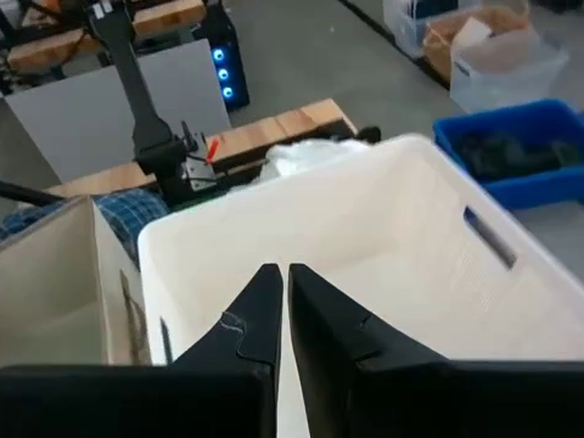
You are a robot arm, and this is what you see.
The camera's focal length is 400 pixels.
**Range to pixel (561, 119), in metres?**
Close to 1.846 m.

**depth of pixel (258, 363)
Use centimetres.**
About 5.7 cm.

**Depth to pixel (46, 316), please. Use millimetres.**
It's roughly 571 mm from the lens.

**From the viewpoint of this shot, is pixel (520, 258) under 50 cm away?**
Yep

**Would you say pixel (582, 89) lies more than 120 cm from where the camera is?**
Yep

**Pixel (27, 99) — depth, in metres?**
About 1.487 m.

